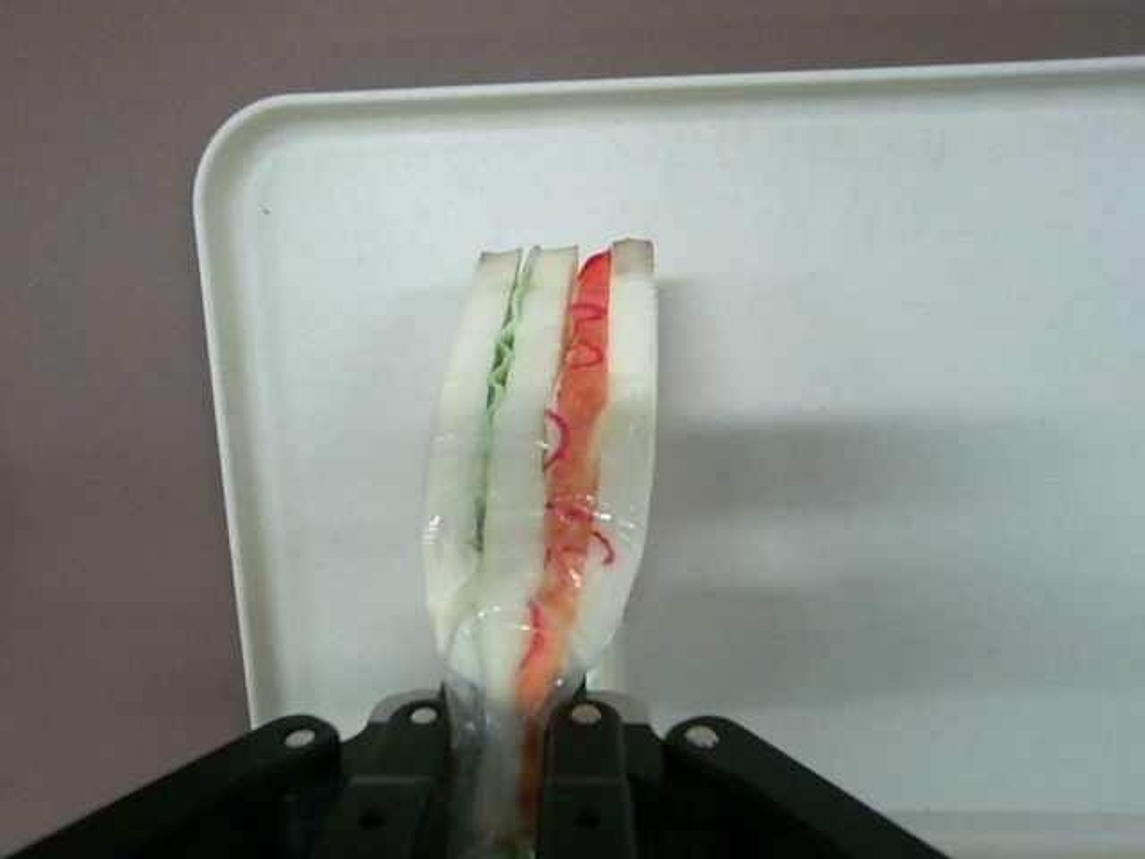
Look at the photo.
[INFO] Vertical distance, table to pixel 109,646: 0 inches
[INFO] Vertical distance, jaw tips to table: 3 inches
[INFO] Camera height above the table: 9 inches
